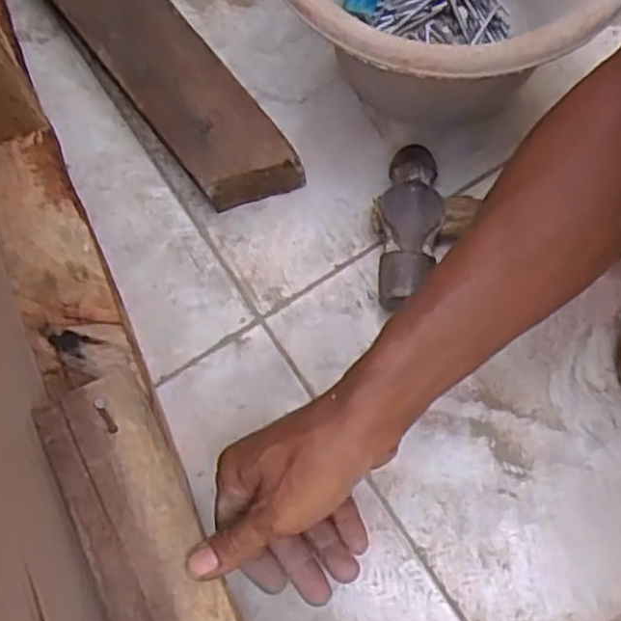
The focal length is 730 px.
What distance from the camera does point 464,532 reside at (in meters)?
0.47

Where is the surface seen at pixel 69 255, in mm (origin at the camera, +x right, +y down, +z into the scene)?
(-157, -37, 506)

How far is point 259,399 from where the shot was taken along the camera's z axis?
19.88 inches

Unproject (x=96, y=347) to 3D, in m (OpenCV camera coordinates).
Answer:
(-0.134, 0.024, 0.483)

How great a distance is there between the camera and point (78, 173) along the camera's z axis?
1.861 feet

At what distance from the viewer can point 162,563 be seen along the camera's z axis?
0.40 m

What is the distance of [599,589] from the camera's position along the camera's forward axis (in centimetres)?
44.6

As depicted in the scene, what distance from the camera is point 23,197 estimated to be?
52.0 cm

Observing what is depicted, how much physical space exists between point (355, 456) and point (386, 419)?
24mm

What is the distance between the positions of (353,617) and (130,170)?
13.91 inches

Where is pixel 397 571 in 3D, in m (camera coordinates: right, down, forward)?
(0.056, 0.167, 0.461)

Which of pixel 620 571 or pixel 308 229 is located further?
pixel 308 229

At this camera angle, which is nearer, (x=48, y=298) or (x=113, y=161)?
(x=48, y=298)

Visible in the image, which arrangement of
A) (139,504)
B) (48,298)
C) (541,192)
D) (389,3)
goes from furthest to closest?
1. (389,3)
2. (48,298)
3. (139,504)
4. (541,192)

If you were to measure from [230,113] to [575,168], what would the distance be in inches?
10.10

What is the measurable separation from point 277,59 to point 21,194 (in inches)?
8.42

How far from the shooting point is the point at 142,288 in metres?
0.53

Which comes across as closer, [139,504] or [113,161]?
[139,504]

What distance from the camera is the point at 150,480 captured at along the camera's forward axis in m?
0.42

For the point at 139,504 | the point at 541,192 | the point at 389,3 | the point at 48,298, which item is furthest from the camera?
the point at 389,3

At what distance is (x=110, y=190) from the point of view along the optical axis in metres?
0.56

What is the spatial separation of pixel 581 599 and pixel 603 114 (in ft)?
0.99

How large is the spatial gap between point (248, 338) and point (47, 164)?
0.606ft
